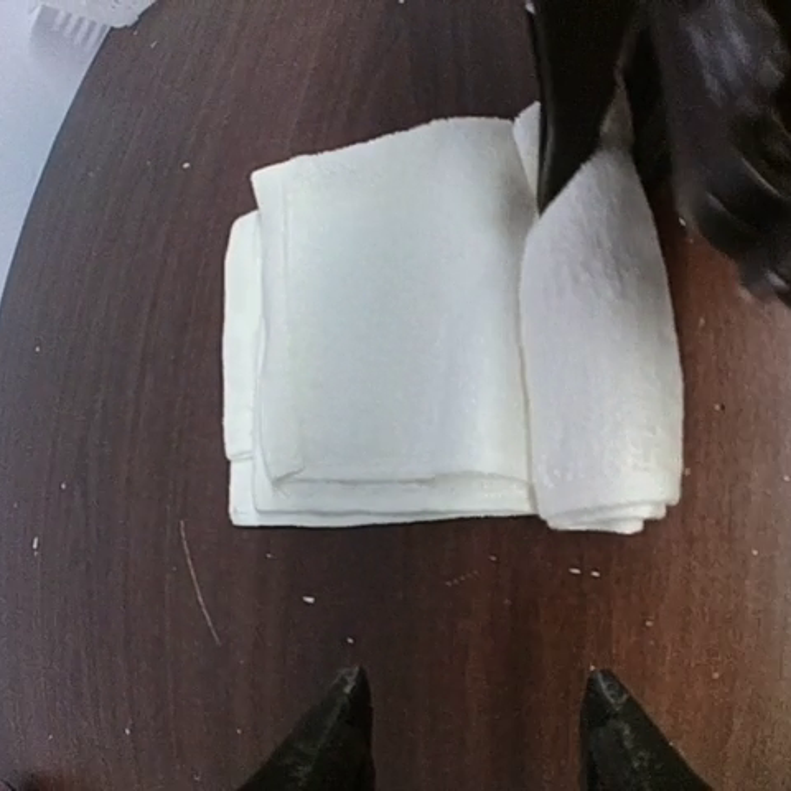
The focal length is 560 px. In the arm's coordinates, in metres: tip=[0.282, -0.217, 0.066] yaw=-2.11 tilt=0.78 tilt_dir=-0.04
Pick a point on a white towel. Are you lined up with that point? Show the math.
White towel: at (365, 330)
Where the gripper would land if lowered vertically: (564, 646)
Offset right in the picture ≈ -0.058 m
Offset up in the picture ≈ 0.097 m
Picture right, in the arm's axes = (cos(yaw), sin(yaw)) = (cos(-2.11), sin(-2.11)) = (-0.513, -0.858)
Picture up, in the arm's axes = (-sin(yaw), cos(yaw)) = (0.858, -0.513)
Move = offset right · picture right + offset up · picture up = -0.058 · (-0.513, -0.858) + 0.097 · (0.858, -0.513) = (0.113, 0.000) m
Target = tip + move = (0.282, -0.217) + (0.113, 0.000) = (0.395, -0.217) m
Length of the move = √(0.113² + 0.000²) = 0.113 m
Lined up (within 0.02 m)? 0.113 ≥ 0.02, so no
